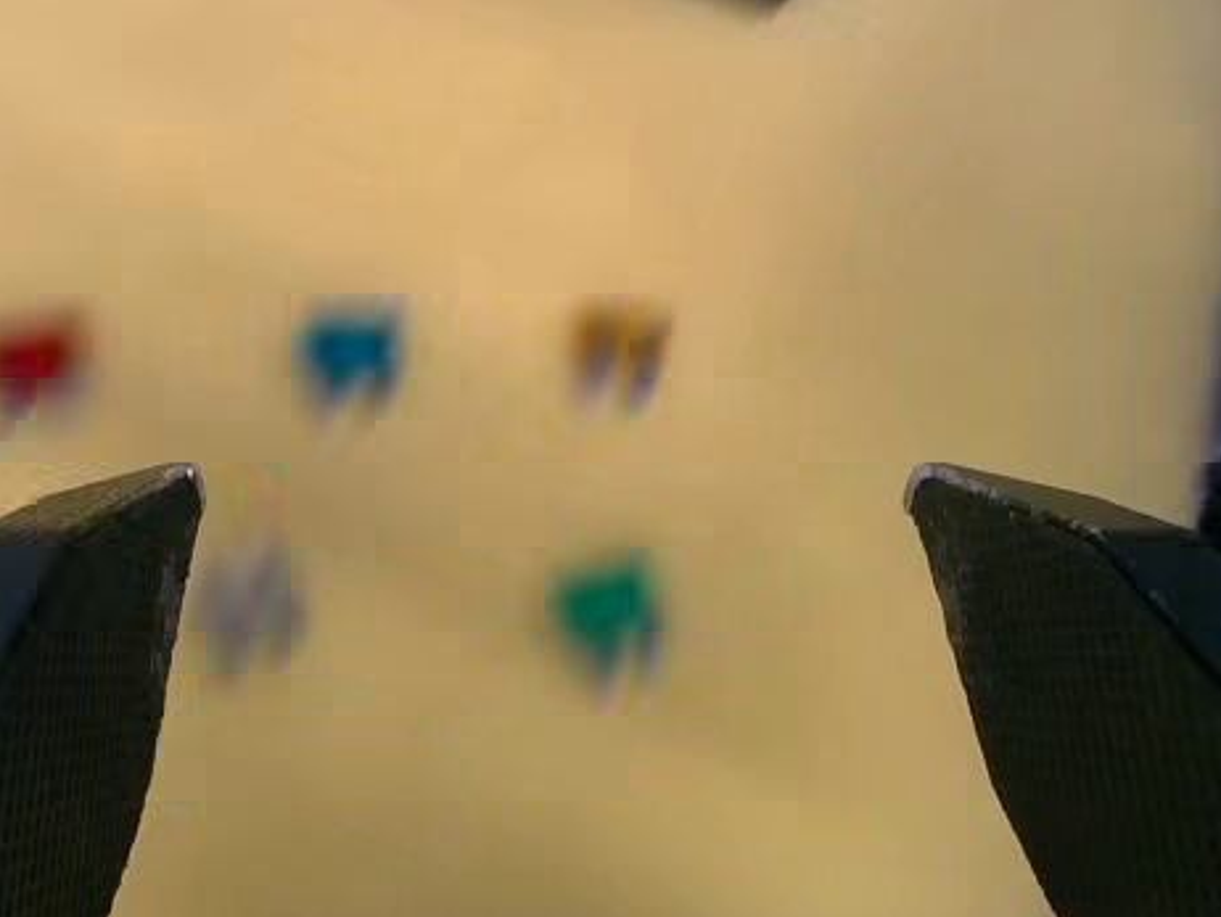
> Looking at this photo, what's the depth of the green fuse at (609, 619), in m? Number only.
0.183
> Estimate the green fuse at (609, 619)'s real width, not how big it looks in the image. Answer in m. Number only.
0.017
